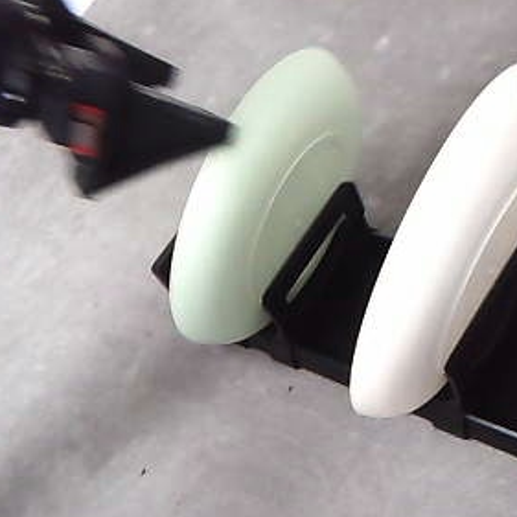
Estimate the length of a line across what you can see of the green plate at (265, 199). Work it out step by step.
Actual size ≈ 18.5 cm
Edges: (182, 335), (339, 65)
Size in pixels = sqrt((339 - 182)^2 + (335 - 65)^2) = 312 px
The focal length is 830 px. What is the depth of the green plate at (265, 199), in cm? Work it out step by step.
Depth = focal length * actual size / size in pixels = 830 * 18.5 / 312 = 49.2 cm
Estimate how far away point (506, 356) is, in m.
0.514
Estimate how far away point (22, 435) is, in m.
0.662
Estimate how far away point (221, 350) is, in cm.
62.3
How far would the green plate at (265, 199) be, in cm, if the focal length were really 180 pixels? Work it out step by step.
Depth = focal length * actual size / size in pixels = 180 * 18.5 / 312 = 10.7 cm
